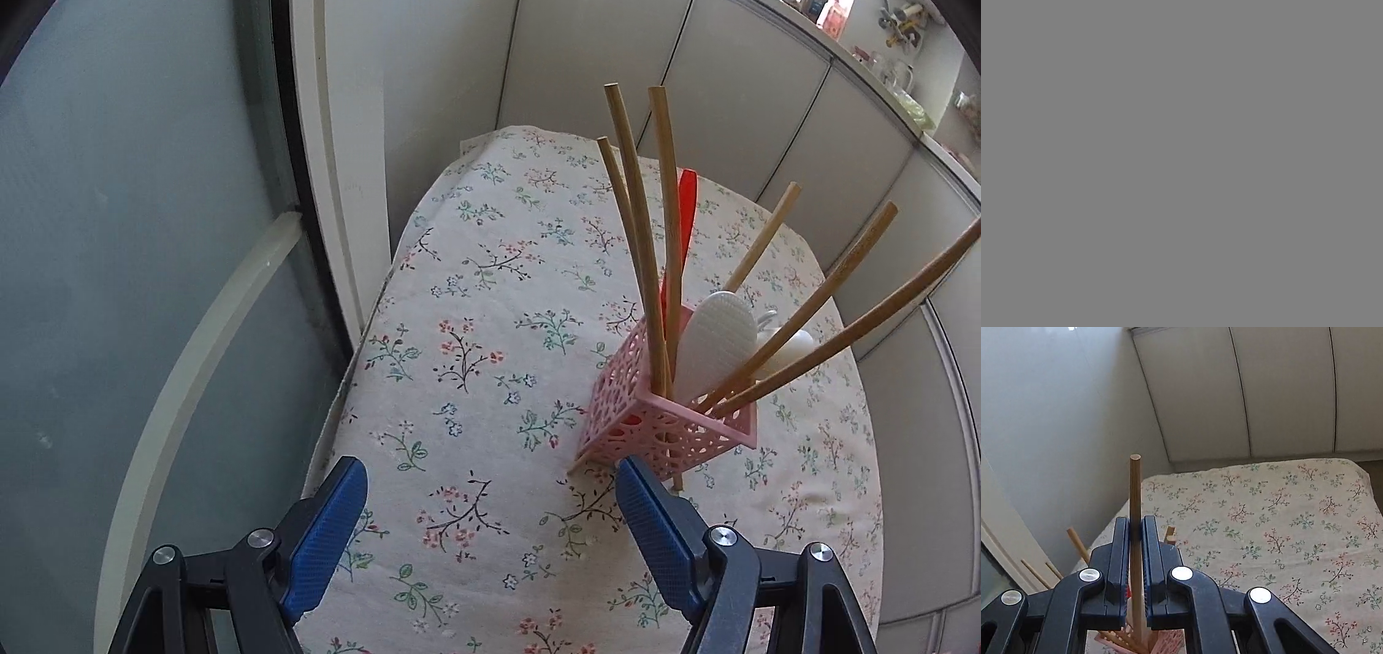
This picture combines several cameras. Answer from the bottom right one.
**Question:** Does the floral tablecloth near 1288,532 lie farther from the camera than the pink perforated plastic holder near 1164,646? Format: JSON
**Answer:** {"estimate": true}

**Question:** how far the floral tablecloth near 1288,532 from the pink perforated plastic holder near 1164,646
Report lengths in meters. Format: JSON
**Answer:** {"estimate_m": 0.312}

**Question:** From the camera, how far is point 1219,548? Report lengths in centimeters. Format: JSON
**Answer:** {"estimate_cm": 47.3}

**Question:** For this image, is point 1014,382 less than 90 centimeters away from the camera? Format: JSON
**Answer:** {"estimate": true}

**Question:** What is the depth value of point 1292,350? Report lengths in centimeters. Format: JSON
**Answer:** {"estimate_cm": 78.7}

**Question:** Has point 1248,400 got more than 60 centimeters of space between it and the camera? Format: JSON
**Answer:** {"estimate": true}

